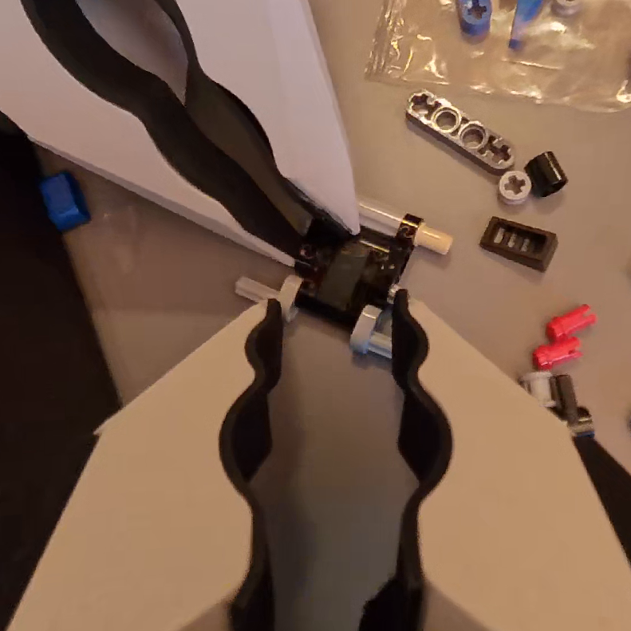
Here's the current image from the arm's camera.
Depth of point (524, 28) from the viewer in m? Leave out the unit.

0.164

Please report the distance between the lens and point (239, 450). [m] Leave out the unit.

0.098

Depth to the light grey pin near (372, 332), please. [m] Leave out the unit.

0.151

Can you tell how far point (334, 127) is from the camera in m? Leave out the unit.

0.137

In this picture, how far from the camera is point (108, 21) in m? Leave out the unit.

0.157

